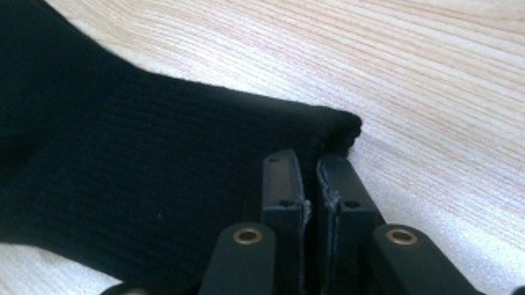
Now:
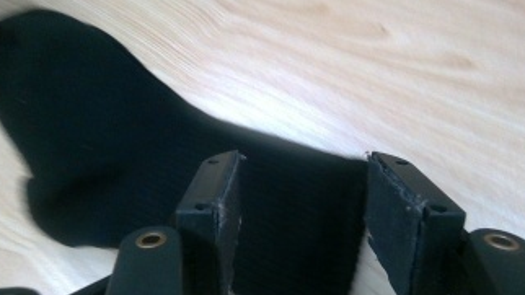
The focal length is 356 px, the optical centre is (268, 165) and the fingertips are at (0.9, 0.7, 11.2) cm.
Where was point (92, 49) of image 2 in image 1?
out of view
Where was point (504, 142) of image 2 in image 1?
[505, 82]
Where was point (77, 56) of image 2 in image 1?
out of view
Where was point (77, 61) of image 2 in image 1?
out of view
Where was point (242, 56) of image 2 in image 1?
out of view
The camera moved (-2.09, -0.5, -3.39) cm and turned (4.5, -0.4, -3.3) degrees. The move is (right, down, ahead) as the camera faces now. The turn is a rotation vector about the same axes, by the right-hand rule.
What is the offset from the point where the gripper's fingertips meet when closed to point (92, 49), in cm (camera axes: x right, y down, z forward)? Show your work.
In image 1: out of view, so can't triangulate
Depth by eye ≈ 22.3 cm
Right of the camera ≈ -11.1 cm
Down from the camera ≈ -7.4 cm
From the fingertips = (right, down, depth) − fingertips = (-11.1, -7.4, 22.3) − (0.9, 0.7, 11.2) = (-12.0, -8.1, 11.1) cm
Between the fingers? no
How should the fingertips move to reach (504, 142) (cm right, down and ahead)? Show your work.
In image 1: (505, 82)
Lens distortion: small
Without the rotation = (505, 82) rotated by (-4.5, 0.4, 3.3) degrees = (509, 124)
Shift in y = 124 − 142 = -18 px
Pixels from centre = 124 − 165 = -41 px
Depth = (focal length × move down − pixels from centre × move ahead) / shift = (356 × (-0.5) − (-41) × (-3.39)) / (-18) = (-178 − 138.99) / (-18) = -316.99 / (-18) = 17.6 cm
Right of the camera = (x − centre x) × depth / focal length = (504 − 268) × 17.6 / 356 = 11.7 cm
Down from the camera = (y − centre y) × depth / focal length = (142 − 165) × 17.6 / 356 = -1.1 cm
From the fingertips = (right, down, depth) − fingertips = (11.7, -1.1, 17.6) − (0.9, 0.7, 11.2) = (10.8, -1.8, 6.4) cm
Between the fingers? no
